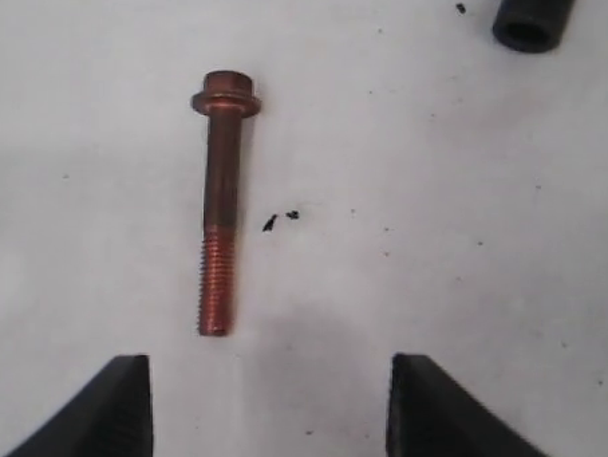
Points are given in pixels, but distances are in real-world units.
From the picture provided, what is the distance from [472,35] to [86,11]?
12.3cm

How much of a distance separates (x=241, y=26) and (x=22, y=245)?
0.316 feet

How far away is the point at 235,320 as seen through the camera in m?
0.185

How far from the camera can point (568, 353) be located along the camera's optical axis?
0.566ft

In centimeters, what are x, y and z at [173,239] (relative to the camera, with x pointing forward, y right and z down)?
(19.3, -3.9, 0.3)

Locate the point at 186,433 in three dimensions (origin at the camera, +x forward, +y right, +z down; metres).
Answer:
(0.180, -0.032, 0.056)

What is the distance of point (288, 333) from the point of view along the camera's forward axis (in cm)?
18.3

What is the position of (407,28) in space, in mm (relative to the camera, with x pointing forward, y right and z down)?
(199, 31, -59)

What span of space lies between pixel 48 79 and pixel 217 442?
126 millimetres

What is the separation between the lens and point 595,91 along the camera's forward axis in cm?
18.7

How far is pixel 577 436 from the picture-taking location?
0.168 meters

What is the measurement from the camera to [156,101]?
0.204m

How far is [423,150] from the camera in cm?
18.9

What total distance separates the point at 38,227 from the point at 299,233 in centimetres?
8.1

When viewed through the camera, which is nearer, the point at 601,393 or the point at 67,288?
the point at 601,393

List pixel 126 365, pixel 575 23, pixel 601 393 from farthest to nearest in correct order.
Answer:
pixel 575 23, pixel 601 393, pixel 126 365

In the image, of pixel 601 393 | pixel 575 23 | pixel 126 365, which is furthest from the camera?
pixel 575 23

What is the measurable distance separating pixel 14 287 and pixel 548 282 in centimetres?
15.2

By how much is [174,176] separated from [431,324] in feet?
0.283

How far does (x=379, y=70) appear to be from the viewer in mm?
197

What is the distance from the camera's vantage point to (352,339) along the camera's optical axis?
18.0 cm

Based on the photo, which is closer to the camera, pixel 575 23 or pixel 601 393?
pixel 601 393

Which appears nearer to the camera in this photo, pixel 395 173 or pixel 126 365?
pixel 126 365
